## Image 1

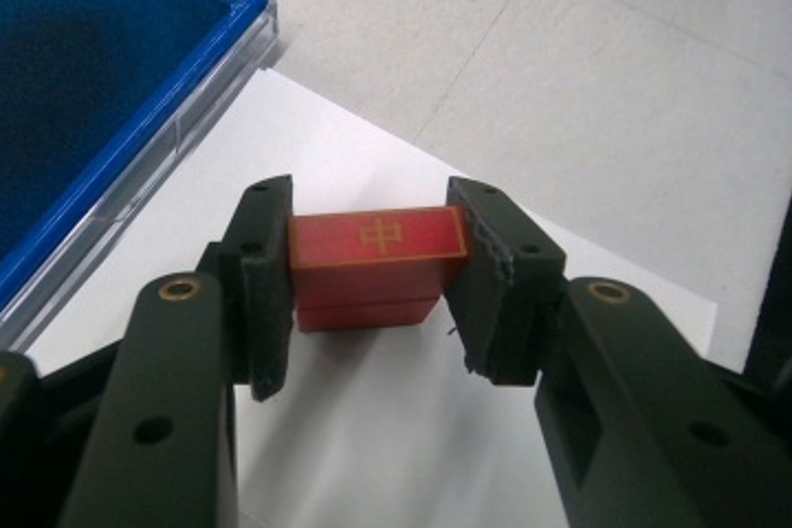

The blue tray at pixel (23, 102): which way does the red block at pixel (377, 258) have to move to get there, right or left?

left

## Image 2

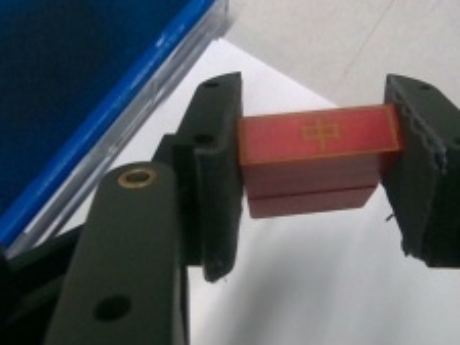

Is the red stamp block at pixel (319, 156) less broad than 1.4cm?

Nope

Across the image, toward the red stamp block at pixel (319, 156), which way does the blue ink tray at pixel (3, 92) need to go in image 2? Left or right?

right

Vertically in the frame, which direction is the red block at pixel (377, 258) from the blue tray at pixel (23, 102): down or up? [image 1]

down

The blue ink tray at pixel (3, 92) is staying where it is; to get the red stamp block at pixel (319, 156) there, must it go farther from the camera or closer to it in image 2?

farther

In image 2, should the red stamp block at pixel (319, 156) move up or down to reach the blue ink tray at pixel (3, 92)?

up

